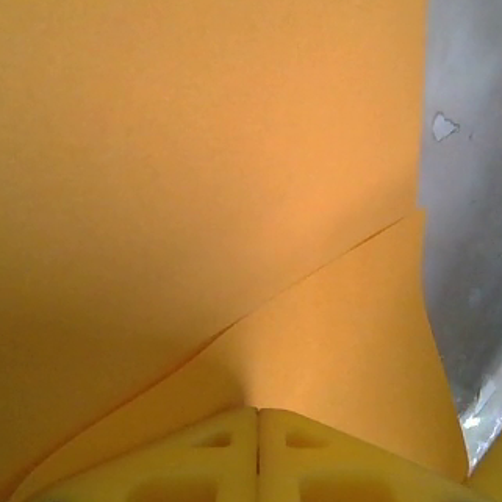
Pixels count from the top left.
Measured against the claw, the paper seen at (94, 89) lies left.
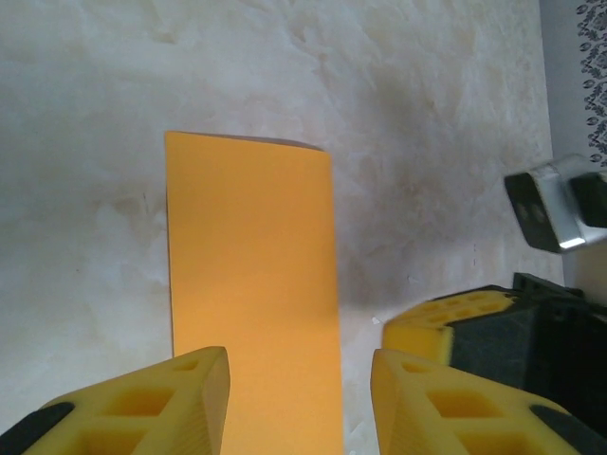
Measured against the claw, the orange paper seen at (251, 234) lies left.
